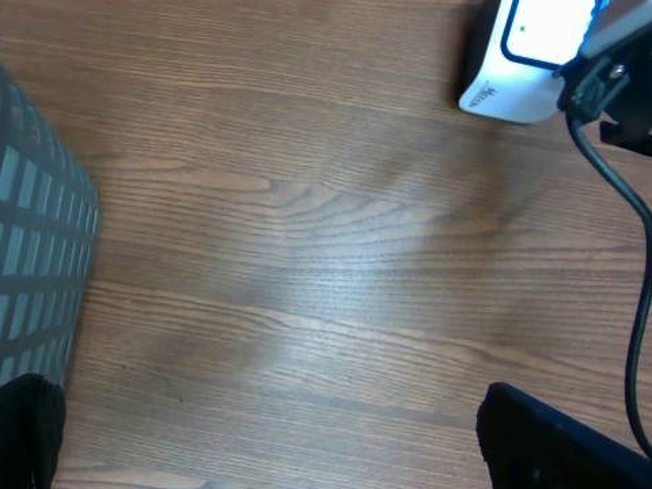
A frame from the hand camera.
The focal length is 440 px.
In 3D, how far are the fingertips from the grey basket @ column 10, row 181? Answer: 181 mm
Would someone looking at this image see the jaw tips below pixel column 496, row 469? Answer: no
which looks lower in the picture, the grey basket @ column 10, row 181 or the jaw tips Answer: the jaw tips
